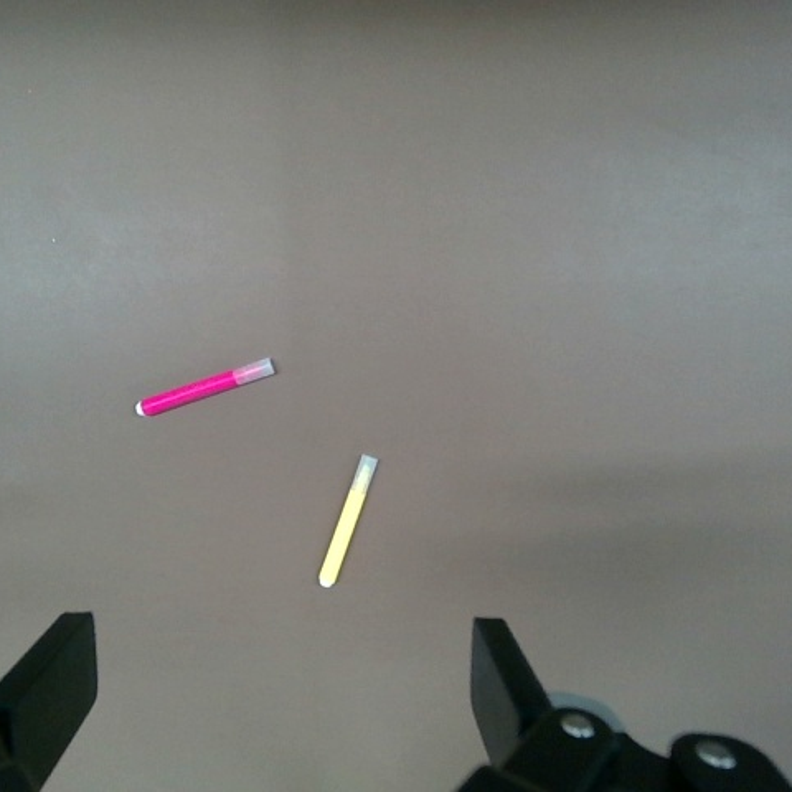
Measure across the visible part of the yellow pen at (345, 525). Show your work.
Actual span ≈ 13.3 cm
Edge pixels: (324, 587), (370, 458)
Apparent span = √((370 − 324)² + (587 − 458)²) = 137 px
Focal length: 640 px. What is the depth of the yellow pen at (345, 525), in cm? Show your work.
Depth = focal length × actual span ÷ apparent span = 640 × 13.3 ÷ 137 = 62.1 cm
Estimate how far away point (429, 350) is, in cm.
59.4
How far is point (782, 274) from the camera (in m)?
0.580
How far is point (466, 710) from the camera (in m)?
0.628
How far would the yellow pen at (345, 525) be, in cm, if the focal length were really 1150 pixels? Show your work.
Depth = focal length × actual span ÷ apparent span = 1150 × 13.3 ÷ 137 = 111.6 cm
